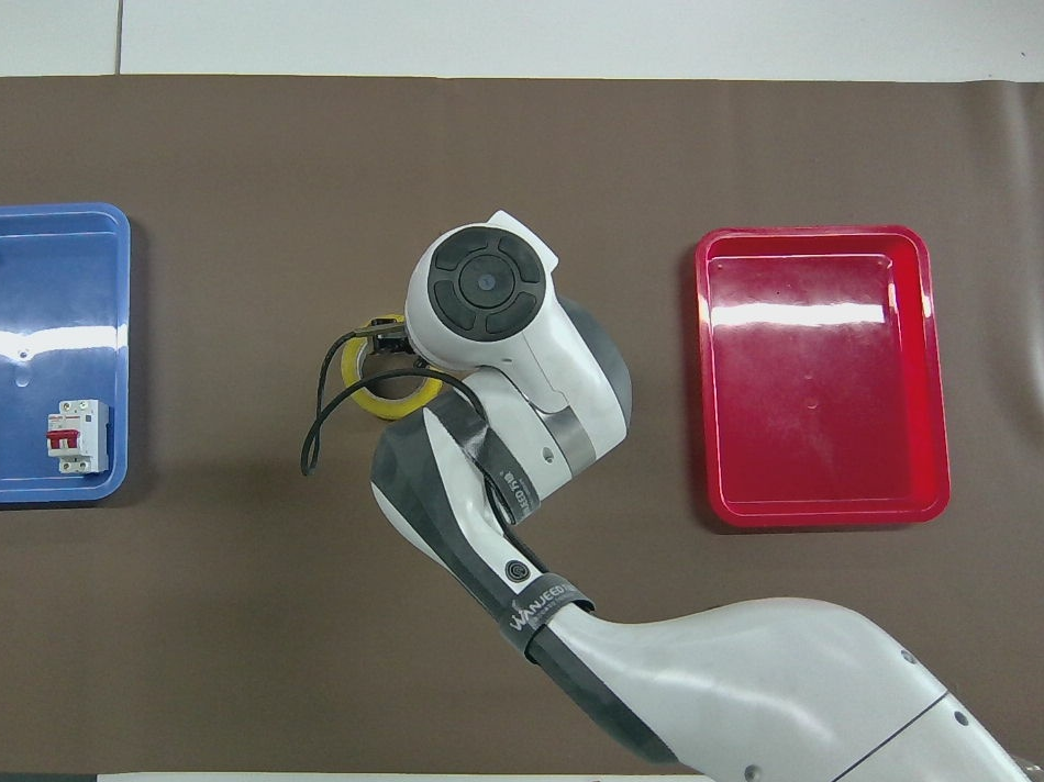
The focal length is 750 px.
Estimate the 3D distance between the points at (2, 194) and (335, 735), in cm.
72.5
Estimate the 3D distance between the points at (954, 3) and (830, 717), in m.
0.965
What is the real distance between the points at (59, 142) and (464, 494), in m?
0.723
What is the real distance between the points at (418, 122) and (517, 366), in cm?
54.4
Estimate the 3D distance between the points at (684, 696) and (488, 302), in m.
0.229
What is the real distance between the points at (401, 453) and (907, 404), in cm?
67.3
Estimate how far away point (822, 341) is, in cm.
85.6
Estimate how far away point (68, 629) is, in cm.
81.7
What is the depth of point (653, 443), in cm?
84.9
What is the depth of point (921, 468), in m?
0.836
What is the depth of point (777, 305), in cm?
86.2
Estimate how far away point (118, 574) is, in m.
0.832
